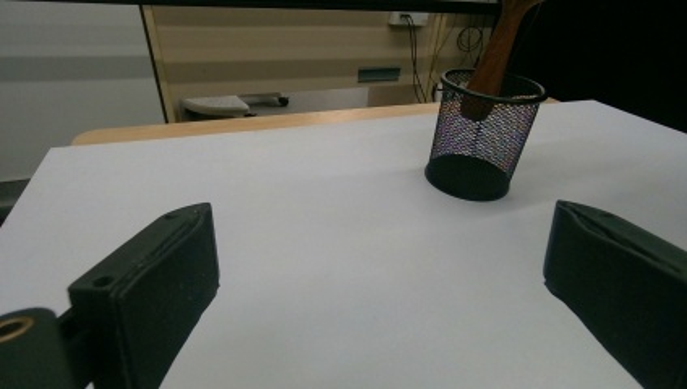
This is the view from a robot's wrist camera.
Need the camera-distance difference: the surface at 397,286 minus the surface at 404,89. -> -151cm
